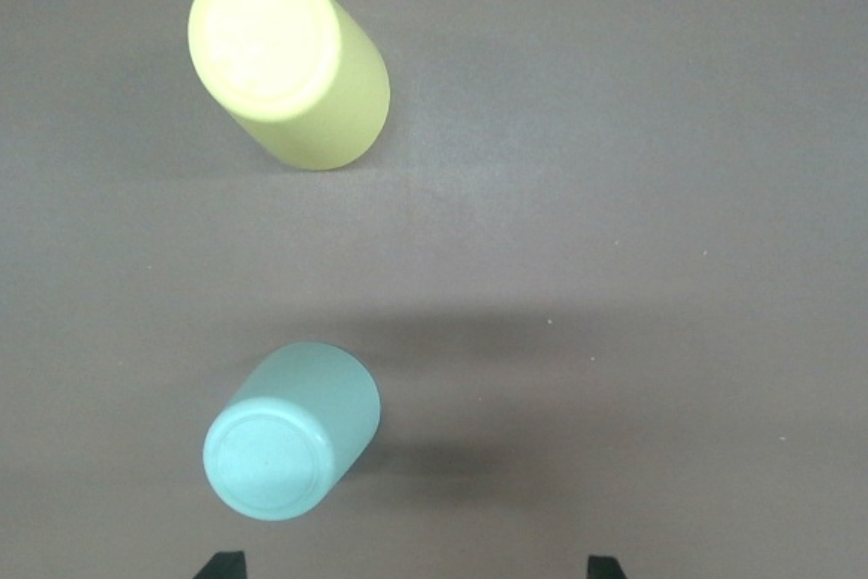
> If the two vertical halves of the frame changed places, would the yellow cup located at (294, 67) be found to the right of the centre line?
yes
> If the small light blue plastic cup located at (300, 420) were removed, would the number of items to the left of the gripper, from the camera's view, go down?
yes
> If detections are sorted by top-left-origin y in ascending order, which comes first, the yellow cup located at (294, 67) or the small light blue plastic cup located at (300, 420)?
the yellow cup
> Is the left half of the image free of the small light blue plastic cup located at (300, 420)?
no
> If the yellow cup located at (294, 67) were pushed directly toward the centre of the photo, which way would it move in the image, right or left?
right
